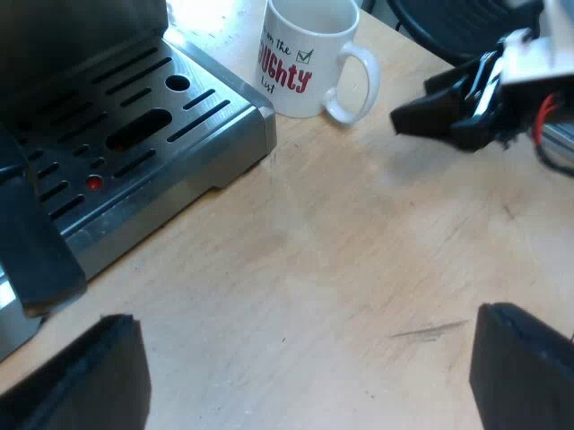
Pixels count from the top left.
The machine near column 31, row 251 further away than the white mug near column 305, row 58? no
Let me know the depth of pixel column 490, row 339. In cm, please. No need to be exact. 11cm
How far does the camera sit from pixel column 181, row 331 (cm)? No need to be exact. 37cm
